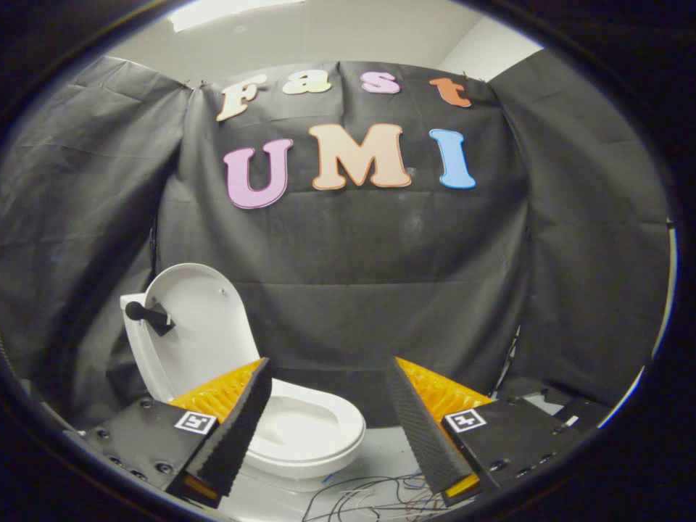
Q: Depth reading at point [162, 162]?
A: 67.9 centimeters
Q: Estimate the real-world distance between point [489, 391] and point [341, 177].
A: 116.8 centimeters
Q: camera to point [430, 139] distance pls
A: 74.3 centimeters
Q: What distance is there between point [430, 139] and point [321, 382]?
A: 112.6 centimeters
